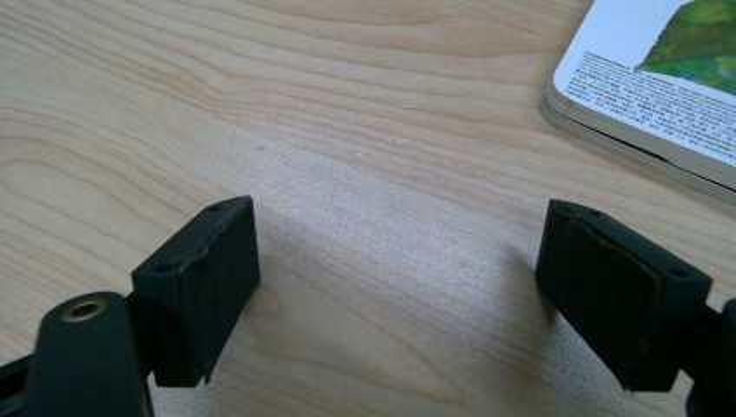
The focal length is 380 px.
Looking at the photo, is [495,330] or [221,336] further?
[495,330]

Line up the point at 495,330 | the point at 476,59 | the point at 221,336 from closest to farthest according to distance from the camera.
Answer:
the point at 221,336, the point at 495,330, the point at 476,59

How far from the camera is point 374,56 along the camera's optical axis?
14.2 cm

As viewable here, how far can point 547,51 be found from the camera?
14.4 centimetres

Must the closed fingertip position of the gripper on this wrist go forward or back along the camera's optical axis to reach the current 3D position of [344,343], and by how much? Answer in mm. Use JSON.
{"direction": "back", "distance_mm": 18}

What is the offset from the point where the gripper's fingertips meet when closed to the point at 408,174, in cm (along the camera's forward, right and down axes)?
(0.5, 0.4, -1.7)

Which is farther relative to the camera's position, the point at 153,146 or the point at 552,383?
the point at 153,146

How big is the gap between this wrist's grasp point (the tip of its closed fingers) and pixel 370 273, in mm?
17

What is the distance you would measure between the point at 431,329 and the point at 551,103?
84 mm

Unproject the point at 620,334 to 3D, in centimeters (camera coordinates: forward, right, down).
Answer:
(6.6, 4.5, 2.2)

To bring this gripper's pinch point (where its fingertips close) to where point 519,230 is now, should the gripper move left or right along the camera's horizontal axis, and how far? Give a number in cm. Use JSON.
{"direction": "right", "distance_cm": 3.5}

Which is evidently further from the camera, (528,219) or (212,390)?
(528,219)

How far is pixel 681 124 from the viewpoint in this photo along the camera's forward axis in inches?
4.42

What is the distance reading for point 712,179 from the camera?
0.369 ft

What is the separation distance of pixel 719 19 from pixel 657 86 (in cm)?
4.5

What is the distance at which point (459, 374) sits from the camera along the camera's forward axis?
0.299 feet

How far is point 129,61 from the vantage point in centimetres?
14.0

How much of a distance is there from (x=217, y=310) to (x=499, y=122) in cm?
10.4

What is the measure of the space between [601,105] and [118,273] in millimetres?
150

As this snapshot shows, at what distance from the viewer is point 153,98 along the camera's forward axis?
132mm

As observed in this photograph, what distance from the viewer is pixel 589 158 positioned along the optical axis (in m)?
0.121

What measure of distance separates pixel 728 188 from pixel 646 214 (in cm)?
2.6

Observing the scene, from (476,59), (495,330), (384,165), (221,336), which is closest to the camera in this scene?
(221,336)

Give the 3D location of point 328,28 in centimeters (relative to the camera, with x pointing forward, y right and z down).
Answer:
(14.9, -1.5, -7.1)

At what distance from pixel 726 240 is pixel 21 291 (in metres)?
0.196

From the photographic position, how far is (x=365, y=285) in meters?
0.101

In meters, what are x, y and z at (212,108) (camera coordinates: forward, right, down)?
(0.130, -0.053, -0.034)
